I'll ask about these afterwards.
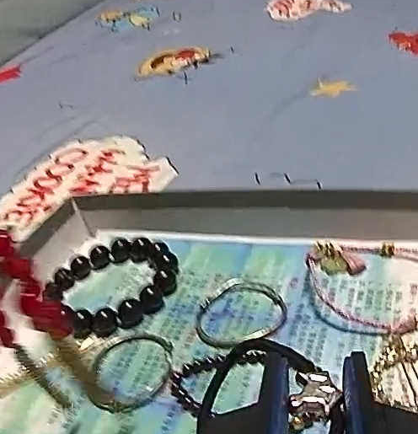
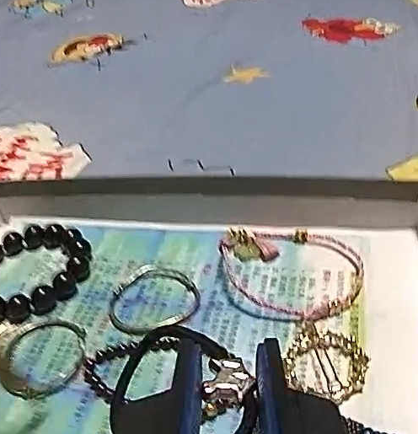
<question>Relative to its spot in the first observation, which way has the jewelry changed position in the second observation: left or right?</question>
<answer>Left</answer>
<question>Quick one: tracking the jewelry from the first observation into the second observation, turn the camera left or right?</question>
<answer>Left</answer>
